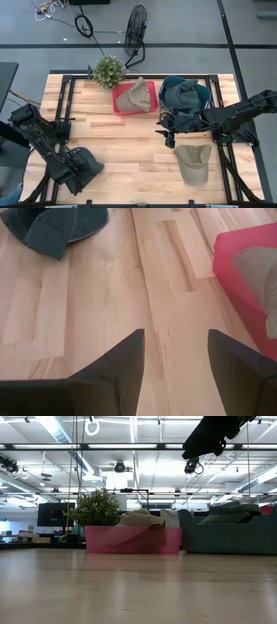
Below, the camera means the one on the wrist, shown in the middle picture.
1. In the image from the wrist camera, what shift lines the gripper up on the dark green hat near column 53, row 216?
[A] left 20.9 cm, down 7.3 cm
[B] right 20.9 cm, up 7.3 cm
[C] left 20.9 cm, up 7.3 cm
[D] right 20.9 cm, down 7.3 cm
[C] left 20.9 cm, up 7.3 cm
